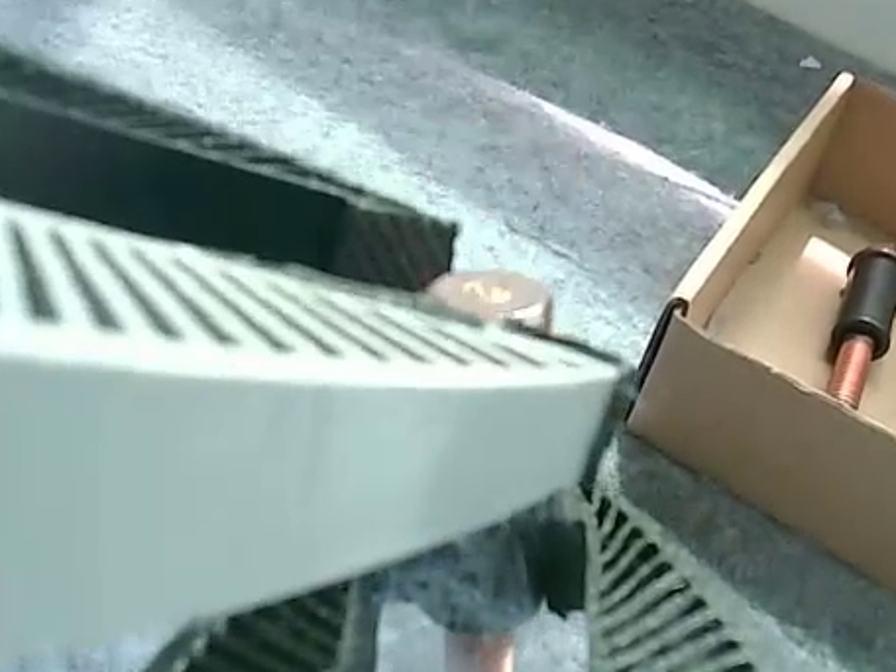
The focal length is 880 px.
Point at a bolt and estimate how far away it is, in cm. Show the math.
Location: (879, 274)
Edge pixels: (838, 318), (890, 334)
Apparent span = sqrt((890 - 838)**2 + (334 - 318)**2) = 54 px
Physical span ~ 1.6 cm
Distance from the camera = focal length * physical span / apparent span = 880 * 1.6 / 54 = 26.1 cm
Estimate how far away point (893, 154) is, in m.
0.317
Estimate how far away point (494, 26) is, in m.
0.393
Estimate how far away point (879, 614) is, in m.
0.226
